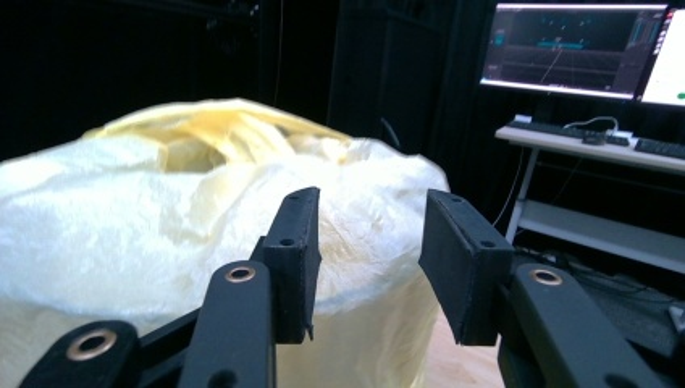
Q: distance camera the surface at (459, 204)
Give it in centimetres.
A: Approximately 9.6 centimetres.
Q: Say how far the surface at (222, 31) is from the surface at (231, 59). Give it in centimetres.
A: Approximately 10.3 centimetres.
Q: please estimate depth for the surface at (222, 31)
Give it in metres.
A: Approximately 1.272 metres.
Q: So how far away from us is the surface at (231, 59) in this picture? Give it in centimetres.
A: Approximately 134.2 centimetres.
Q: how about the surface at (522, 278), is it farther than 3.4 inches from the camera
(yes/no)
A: No.
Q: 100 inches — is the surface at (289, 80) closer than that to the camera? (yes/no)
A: Yes.
